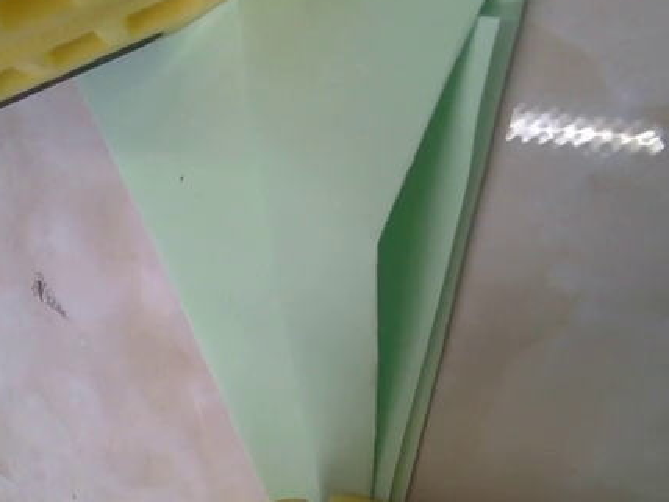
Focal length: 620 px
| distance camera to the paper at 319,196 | 83mm. |
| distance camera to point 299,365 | 89mm. |
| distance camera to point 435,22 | 70mm. |
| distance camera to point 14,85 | 80mm. |
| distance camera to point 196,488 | 107mm. |
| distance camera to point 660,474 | 63mm. |
